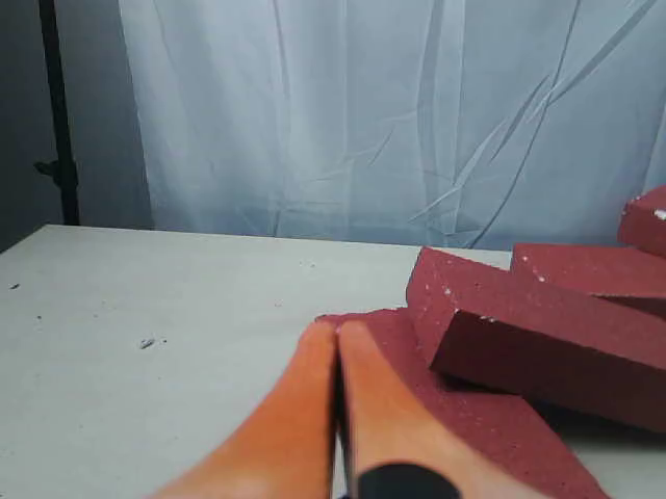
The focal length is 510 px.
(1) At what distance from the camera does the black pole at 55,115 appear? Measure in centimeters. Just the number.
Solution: 71.4
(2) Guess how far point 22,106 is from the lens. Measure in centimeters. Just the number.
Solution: 72.3
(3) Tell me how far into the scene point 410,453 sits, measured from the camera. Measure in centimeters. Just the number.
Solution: 6.7
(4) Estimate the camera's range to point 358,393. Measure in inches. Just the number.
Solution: 3.3
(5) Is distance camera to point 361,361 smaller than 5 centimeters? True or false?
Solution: False.
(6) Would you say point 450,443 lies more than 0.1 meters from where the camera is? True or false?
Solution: False.
